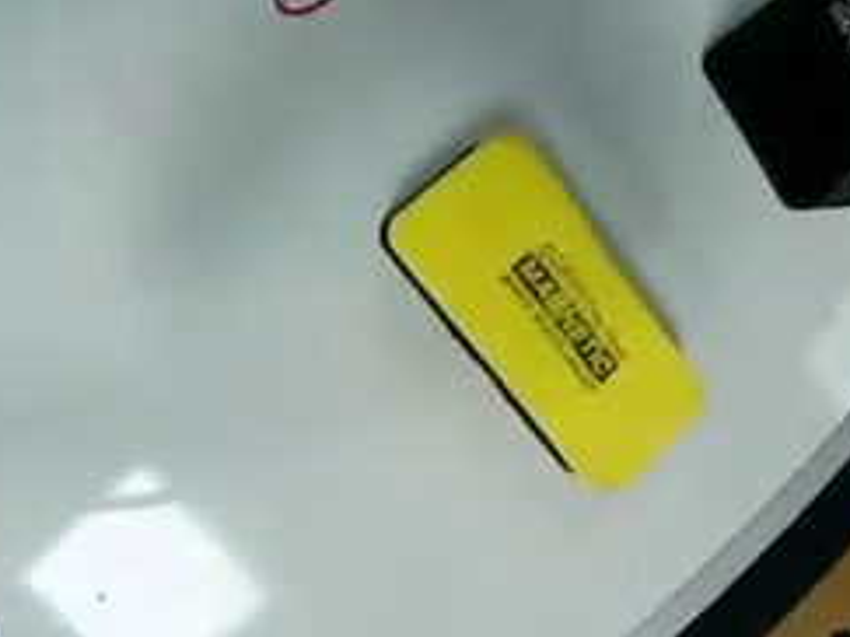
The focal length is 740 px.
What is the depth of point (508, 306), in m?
0.209
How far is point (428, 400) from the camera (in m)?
0.235
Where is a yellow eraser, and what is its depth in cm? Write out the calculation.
Location: (501, 250)
Endpoints: (484, 366), (613, 265)
Apparent size = √((613 - 484)² + (366 - 265)²) = 164 px
Real size ≈ 5.0 cm
Depth = focal length · real size / apparent size = 740 · 5.0 / 164 = 22.6 cm
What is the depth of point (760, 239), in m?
0.255
